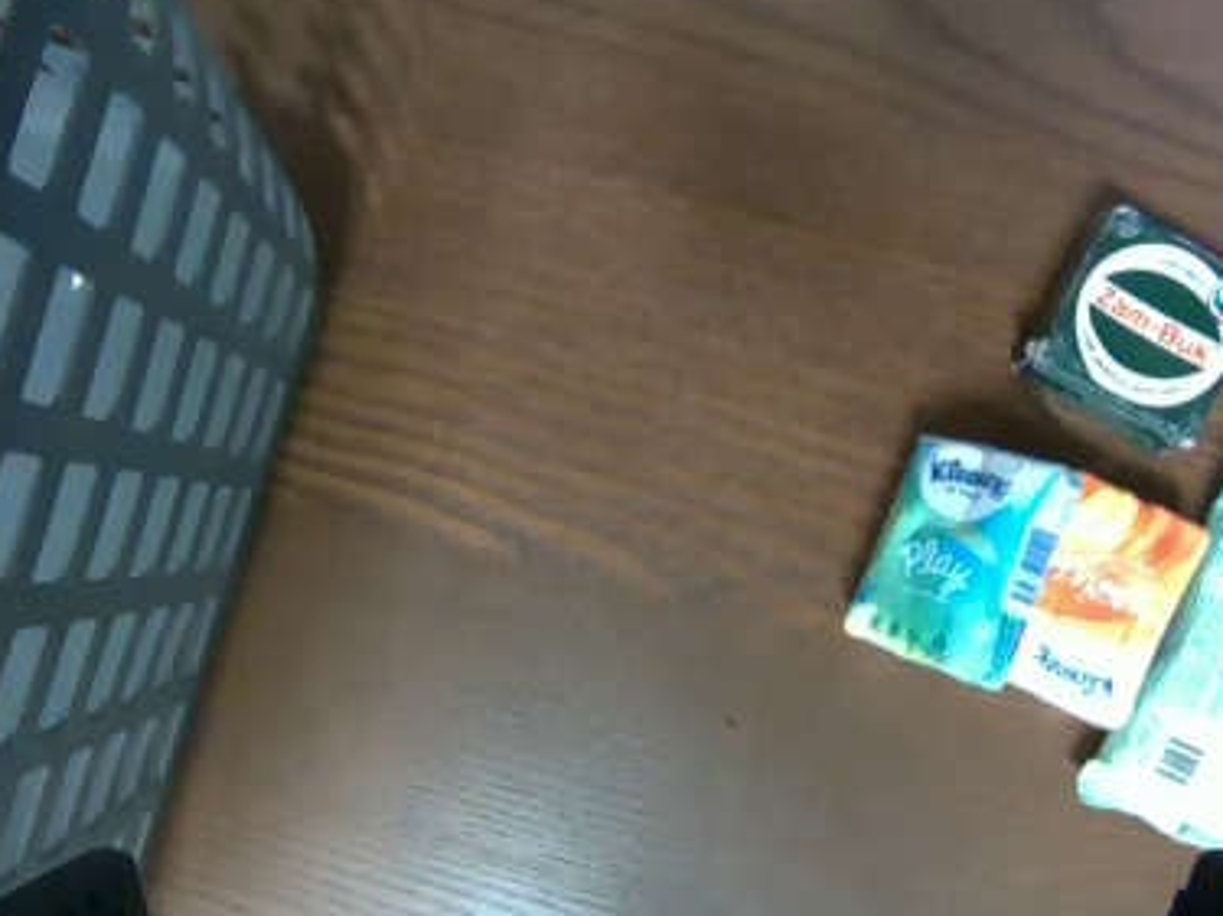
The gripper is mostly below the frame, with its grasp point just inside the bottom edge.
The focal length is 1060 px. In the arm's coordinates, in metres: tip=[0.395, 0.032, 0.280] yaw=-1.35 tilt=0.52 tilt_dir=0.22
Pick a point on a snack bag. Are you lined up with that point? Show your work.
Snack bag: pixel (1133, 549)
Spot straight below the gripper: (648, 686)
Error right in the image ≈ 0.161 m
Error up in the image ≈ 0.048 m
Image right, in the arm's axes = (cos(yaw), sin(yaw)) = (cos(-1.35), sin(-1.35)) = (0.219, -0.976)
Image up, in the arm's axes = (-sin(yaw), cos(yaw)) = (0.976, 0.219)
Move = error right × image right + error up × image up = 0.161 × (0.219, -0.976) + 0.048 × (0.976, 0.219) = (0.082, -0.147) m
Goal = tip + move = (0.395, 0.032) + (0.082, -0.147) = (0.477, -0.115) m
Distance to move = √(0.082² + (-0.147)²) = 0.168 m
Lined up (within 0.02 m)? 0.168 ≥ 0.02, so no
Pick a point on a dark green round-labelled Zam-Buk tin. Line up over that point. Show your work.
Dark green round-labelled Zam-Buk tin: pixel (1159, 308)
Spot straight below the gripper: (648, 686)
Error right in the image ≈ 0.173 m
Error up in the image ≈ 0.130 m
Image right, in the arm's axes = (cos(yaw), sin(yaw)) = (cos(-1.35), sin(-1.35)) = (0.219, -0.976)
Image up, in the arm's axes = (-sin(yaw), cos(yaw)) = (0.976, 0.219)
Move = error right × image right + error up × image up = 0.173 × (0.219, -0.976) + 0.130 × (0.976, 0.219) = (0.165, -0.140) m
Goal = tip + move = (0.395, 0.032) + (0.165, -0.140) = (0.560, -0.108) m
Distance to move = √(0.165² + (-0.140)²) = 0.216 m
Already lined up (within 0.02 m)? 0.216 ≥ 0.02, so no
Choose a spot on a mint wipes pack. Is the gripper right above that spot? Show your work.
Mint wipes pack: pixel (980, 510)
Spot straight below the gripper: (648, 686)
Error right in the image ≈ 0.107 m
Error up in the image ≈ 0.060 m
Image right, in the arm's axes = (cos(yaw), sin(yaw)) = (cos(-1.35), sin(-1.35)) = (0.219, -0.976)
Image up, in the arm's axes = (-sin(yaw), cos(yaw)) = (0.976, 0.219)
Move = error right × image right + error up × image up = 0.107 × (0.219, -0.976) + 0.060 × (0.976, 0.219) = (0.082, -0.091) m
Goal = tip + move = (0.395, 0.032) + (0.082, -0.091) = (0.477, -0.059) m
Distance to move = √(0.082² + (-0.091)²) = 0.122 m
Lined up (within 0.02 m)? 0.122 ≥ 0.02, so no
